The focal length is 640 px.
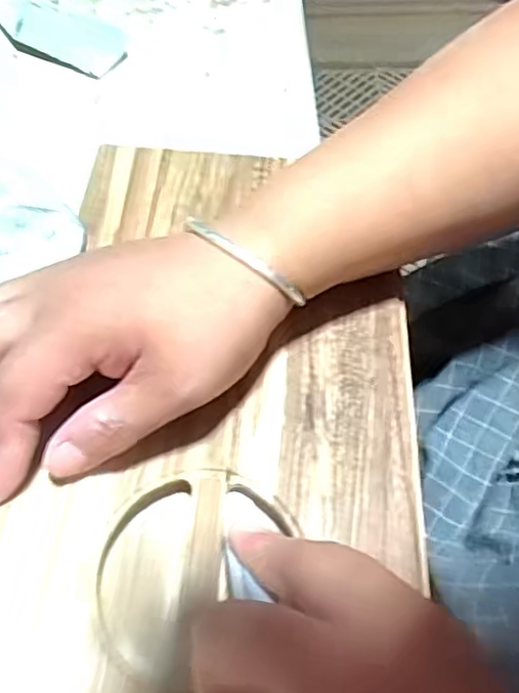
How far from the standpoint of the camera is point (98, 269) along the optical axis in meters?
0.22

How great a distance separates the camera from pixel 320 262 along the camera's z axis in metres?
0.24

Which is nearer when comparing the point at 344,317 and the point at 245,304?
the point at 245,304

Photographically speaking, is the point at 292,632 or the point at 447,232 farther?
the point at 447,232

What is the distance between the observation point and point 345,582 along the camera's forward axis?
174 mm

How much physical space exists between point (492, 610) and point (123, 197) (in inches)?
10.27

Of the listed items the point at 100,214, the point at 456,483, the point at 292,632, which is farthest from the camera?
the point at 456,483

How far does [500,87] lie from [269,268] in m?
0.12

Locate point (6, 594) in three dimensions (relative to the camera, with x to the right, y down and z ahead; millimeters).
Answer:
(-87, 85, 220)

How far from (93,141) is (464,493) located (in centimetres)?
29.7

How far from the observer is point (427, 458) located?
384 mm

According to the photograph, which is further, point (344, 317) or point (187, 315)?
point (344, 317)

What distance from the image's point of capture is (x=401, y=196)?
24.1cm

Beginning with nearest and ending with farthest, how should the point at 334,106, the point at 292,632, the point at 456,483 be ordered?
1. the point at 292,632
2. the point at 456,483
3. the point at 334,106

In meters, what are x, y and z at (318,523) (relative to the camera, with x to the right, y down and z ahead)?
(0.022, 0.065, 0.237)

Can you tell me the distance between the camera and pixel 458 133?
0.805 ft

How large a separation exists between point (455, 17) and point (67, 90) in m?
1.86

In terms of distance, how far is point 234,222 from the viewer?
25.0 cm

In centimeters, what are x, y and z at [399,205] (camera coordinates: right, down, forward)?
(5.3, -5.3, 24.0)

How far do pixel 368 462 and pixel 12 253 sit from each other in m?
0.18

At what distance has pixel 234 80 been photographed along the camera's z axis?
1.320 feet

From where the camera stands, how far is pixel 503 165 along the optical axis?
0.818 feet
